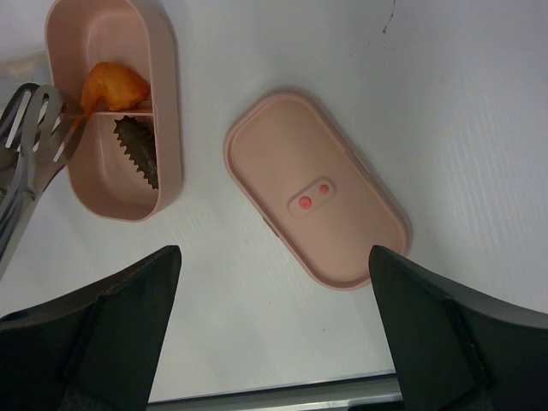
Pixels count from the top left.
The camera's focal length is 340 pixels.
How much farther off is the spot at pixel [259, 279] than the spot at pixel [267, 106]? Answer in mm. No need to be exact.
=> 57 mm.
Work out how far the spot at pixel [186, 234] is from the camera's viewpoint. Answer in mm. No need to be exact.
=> 348 mm.
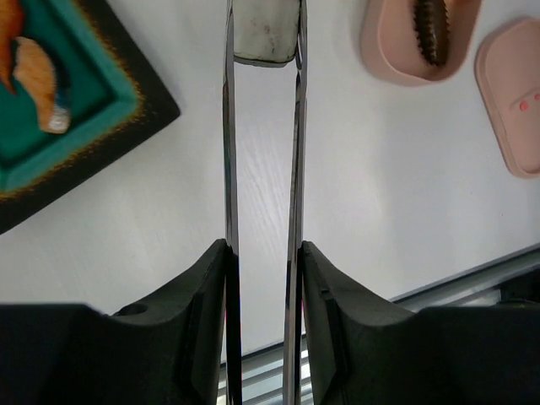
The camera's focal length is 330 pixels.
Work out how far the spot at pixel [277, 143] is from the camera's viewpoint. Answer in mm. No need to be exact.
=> 344 mm.
